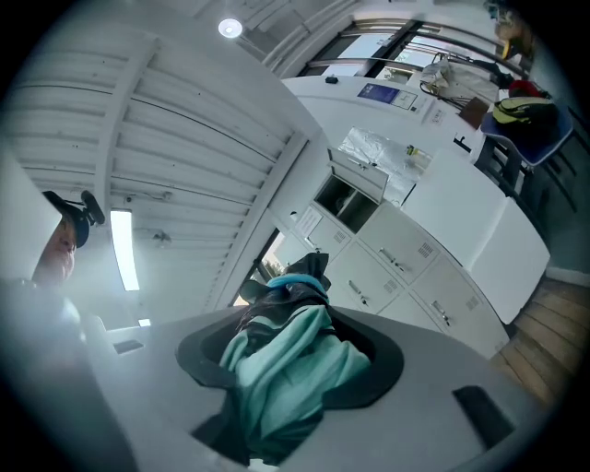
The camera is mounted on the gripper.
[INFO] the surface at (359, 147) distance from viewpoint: 3 ft
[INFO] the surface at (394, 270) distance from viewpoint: 2 ft
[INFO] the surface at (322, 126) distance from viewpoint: 5 ft
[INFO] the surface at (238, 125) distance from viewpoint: 4 ft
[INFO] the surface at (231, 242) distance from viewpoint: 8 ft
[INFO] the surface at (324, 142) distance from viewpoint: 5 ft
